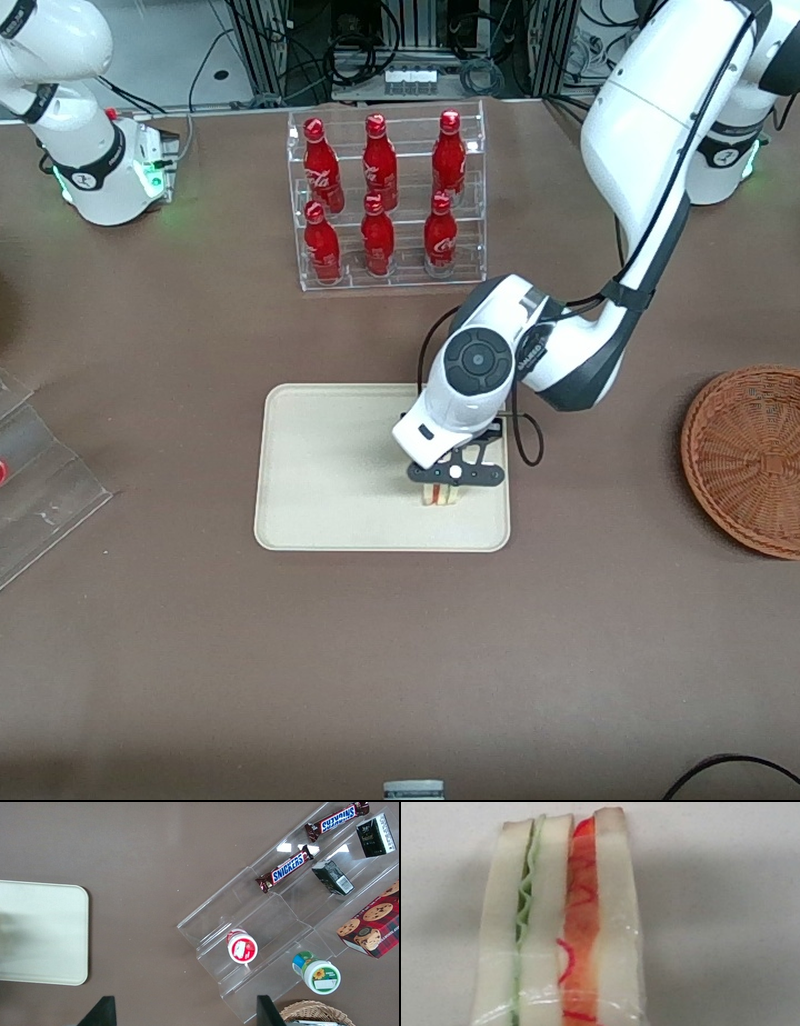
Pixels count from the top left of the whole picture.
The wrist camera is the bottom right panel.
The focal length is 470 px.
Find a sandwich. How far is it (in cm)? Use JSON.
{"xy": [558, 992], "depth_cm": 12.1}
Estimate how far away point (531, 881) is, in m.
0.150
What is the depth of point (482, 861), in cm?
18.2
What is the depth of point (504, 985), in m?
0.125
